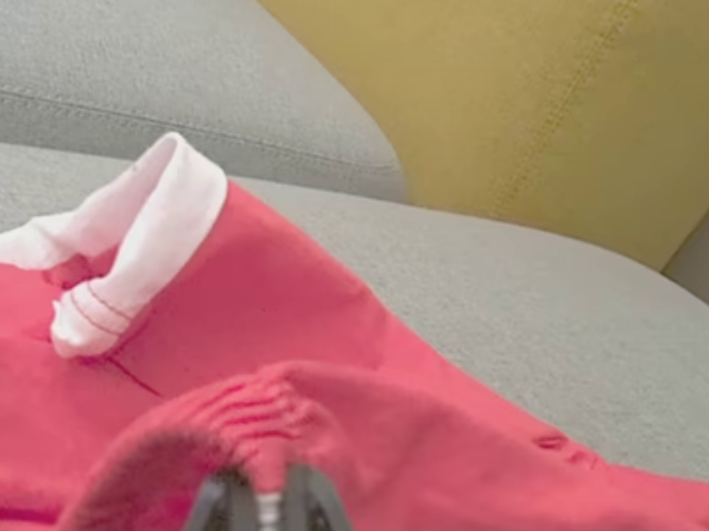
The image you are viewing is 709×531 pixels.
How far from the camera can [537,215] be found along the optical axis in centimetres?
79.8

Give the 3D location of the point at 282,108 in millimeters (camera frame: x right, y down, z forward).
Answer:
(-55, -115, 672)

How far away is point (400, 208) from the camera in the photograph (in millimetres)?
519

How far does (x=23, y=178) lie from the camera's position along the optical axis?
34.0 centimetres

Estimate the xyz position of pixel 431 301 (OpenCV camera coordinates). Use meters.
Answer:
(0.034, 0.017, 0.397)

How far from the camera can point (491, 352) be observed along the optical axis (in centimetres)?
37.4

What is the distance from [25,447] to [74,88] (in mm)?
436

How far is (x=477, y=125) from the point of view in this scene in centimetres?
79.1

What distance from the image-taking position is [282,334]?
0.801 ft

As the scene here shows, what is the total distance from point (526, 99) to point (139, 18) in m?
0.32

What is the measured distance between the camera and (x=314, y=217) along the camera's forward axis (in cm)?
43.4

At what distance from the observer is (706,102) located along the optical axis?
2.650 feet

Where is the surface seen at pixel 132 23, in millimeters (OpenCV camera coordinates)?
(-159, -170, 636)

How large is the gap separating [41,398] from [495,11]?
0.68 m

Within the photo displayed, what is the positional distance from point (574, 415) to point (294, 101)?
1.330 feet

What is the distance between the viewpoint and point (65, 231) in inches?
9.20
